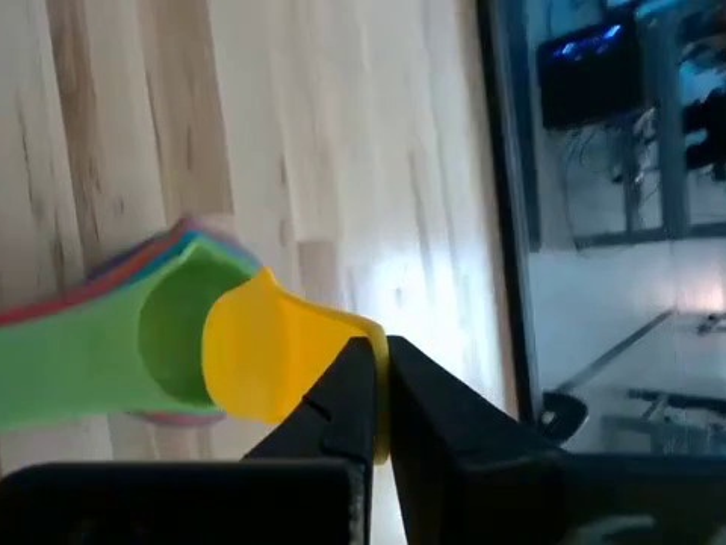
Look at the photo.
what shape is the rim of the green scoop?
rounded, with a pointed spout
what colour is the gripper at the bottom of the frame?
The gripper is black.
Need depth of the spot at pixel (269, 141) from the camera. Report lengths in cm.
It's 31 centimeters away.
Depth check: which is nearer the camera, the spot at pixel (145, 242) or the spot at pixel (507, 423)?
The spot at pixel (507, 423) is closest.
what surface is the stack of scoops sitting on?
a light wood-plank tabletop
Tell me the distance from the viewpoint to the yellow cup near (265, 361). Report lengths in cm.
Around 13 centimeters.
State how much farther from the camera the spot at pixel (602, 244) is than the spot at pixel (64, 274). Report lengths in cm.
221 centimeters farther.
